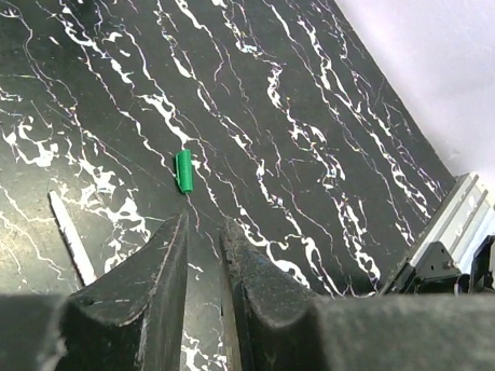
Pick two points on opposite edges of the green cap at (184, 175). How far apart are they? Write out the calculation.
True span ~ 4.1 cm
Edge pixels: (184, 150), (184, 192)
Apparent span = 192 - 150 = 42 px
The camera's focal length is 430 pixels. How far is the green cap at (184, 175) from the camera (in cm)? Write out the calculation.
Depth = focal length * true span / apparent span = 430 * 4.1 / 42 = 42.0 cm
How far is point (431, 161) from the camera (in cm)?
65.2
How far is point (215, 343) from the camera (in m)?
0.371
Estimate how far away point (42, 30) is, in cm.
38.8
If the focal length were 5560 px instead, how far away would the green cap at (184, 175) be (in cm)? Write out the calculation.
Depth = focal length * true span / apparent span = 5560 * 4.1 / 42 = 542.8 cm
